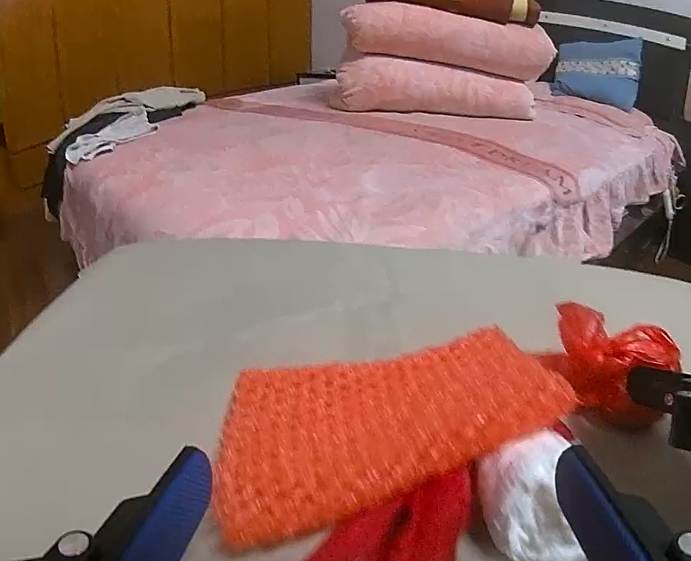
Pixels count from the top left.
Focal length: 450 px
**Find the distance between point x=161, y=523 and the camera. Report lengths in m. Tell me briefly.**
Point x=161, y=523 sits about 0.080 m away.

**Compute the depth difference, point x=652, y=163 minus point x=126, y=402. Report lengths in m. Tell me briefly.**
Something like 0.989 m.

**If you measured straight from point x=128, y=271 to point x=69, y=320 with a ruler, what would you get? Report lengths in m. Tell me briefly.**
I get 0.078 m.

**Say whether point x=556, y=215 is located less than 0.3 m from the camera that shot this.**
nope

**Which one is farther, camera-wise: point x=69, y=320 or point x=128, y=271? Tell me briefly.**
That's point x=128, y=271.

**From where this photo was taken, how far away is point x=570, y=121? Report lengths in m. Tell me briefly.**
Close to 1.359 m.

